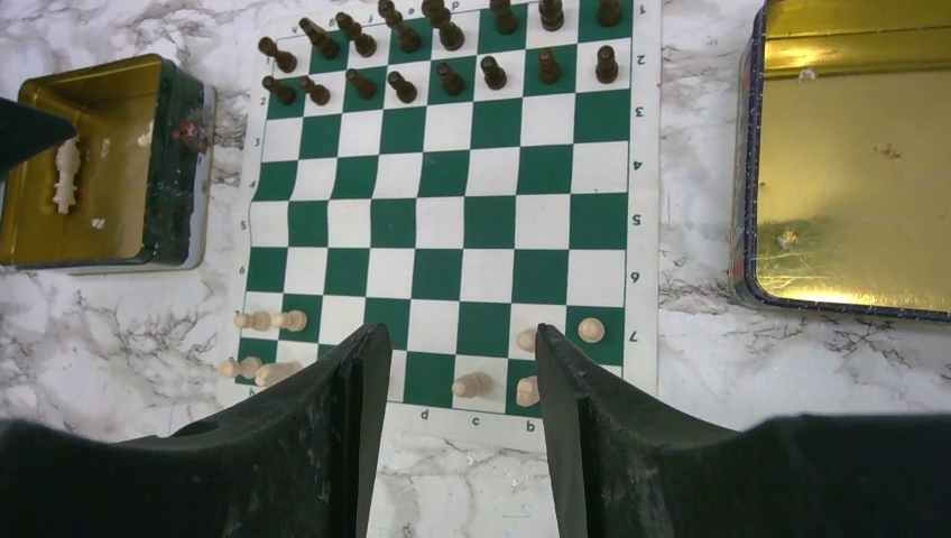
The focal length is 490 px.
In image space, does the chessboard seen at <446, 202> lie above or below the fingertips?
above
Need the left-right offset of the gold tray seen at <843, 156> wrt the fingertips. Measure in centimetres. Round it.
22 cm to the right
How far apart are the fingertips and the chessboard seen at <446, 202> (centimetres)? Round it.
approx. 21 cm
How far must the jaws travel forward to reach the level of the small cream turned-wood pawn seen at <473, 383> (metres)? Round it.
approx. 0.06 m
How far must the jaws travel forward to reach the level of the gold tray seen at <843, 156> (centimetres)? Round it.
approx. 15 cm
